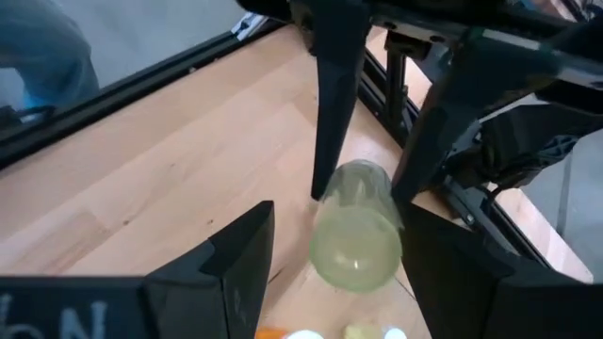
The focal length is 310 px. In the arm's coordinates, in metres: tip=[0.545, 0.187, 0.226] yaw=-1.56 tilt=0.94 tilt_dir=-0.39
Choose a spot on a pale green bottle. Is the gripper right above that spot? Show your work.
Pale green bottle: pixel (354, 244)
Going straight down, the gripper lands at: (330, 221)
Error right in the picture ≈ -0.009 m (as if seen from straight overhead; perspective puts the point's pixel right of the landing spot)
Error up in the picture ≈ -0.015 m
Picture right, in the arm's axes = (cos(yaw), sin(yaw)) = (cos(-1.56), sin(-1.56)) = (0.011, -1.000)
Picture up, in the arm's axes = (-sin(yaw), cos(yaw)) = (1.000, 0.011)
Move = error right × picture right + error up × picture up = -0.009 × (0.011, -1.000) + (-0.015) × (1.000, 0.011) = (-0.015, 0.009) m
Target = tip + move = (0.545, 0.187) + (-0.015, 0.009) = (0.530, 0.196) m
Length of the move = √((-0.015)² + 0.009²) = 0.017 m
Lined up (within 0.02 m)? 0.017 < 0.02, so yes
